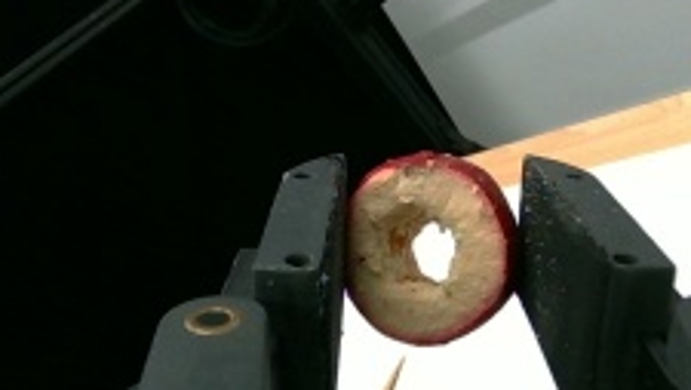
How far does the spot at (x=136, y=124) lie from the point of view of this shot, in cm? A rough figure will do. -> Somewhere near 140 centimetres.
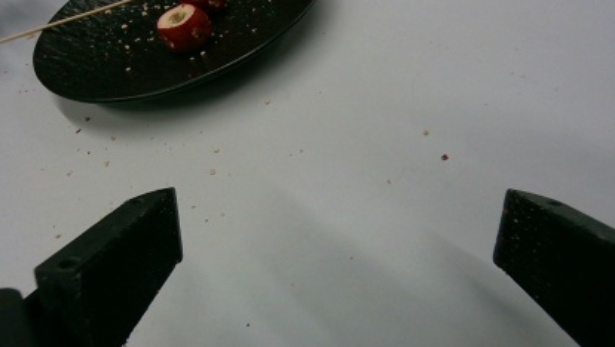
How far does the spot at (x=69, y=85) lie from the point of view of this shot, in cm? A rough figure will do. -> Somewhere near 19 centimetres.
